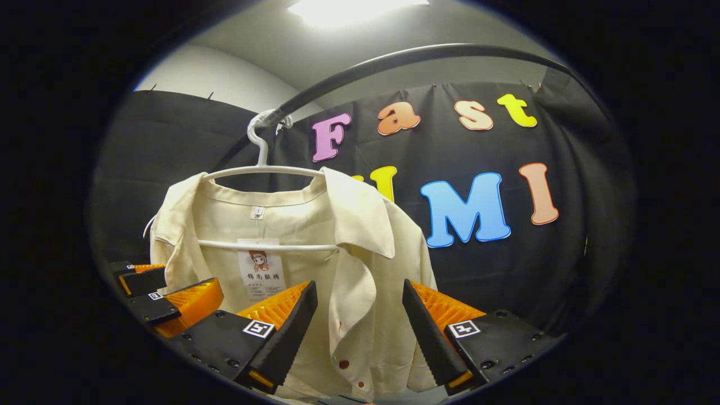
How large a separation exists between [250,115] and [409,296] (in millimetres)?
1375

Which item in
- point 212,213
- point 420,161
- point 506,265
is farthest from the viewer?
point 420,161

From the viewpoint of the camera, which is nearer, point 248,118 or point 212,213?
point 212,213

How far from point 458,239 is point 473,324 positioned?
635 millimetres

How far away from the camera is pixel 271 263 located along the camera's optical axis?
17.5 centimetres

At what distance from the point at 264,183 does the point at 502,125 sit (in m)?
1.338

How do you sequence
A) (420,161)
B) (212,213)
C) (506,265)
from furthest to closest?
(420,161)
(506,265)
(212,213)

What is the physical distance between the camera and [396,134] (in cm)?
79.7

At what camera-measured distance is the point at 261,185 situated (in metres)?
0.951

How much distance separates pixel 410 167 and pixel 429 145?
0.496ft

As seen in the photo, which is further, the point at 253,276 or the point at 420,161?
the point at 420,161

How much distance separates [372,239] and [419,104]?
94.7cm

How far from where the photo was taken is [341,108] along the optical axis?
38.45 inches

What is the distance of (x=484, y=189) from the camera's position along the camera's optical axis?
583mm

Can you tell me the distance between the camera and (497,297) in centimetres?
47.9

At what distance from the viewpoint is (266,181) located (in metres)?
0.980

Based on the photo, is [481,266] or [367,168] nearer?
[481,266]

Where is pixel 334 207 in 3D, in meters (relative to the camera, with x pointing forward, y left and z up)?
(0.146, 0.022, -0.001)

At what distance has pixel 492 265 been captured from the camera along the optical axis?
522 mm

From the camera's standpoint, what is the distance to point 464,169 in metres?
0.633

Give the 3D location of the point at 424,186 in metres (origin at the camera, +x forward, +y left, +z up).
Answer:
(0.698, -0.255, 0.094)

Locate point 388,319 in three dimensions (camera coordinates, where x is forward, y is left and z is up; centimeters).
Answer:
(15.9, -2.9, -14.0)

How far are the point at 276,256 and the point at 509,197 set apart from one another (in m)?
0.767
